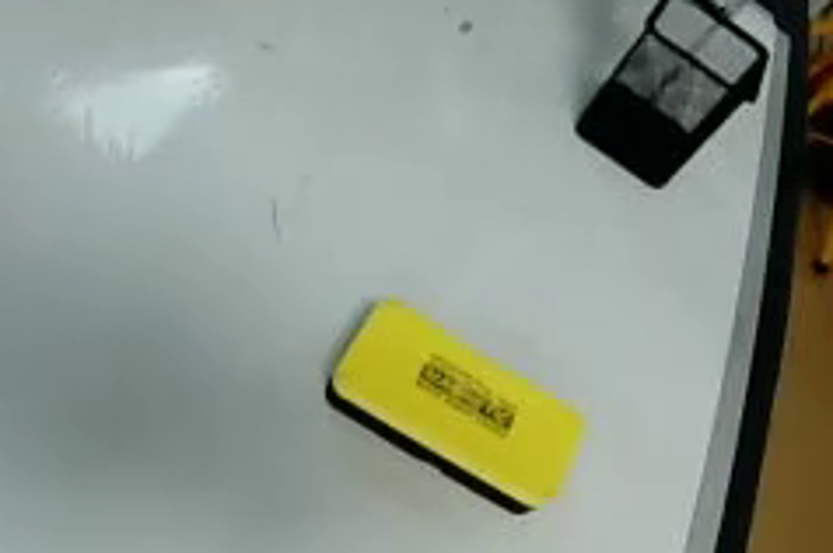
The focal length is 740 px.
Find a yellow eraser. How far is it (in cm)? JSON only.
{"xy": [411, 379], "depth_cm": 31.0}
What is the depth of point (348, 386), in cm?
29.9
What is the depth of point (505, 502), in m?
0.331
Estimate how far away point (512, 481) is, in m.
0.309
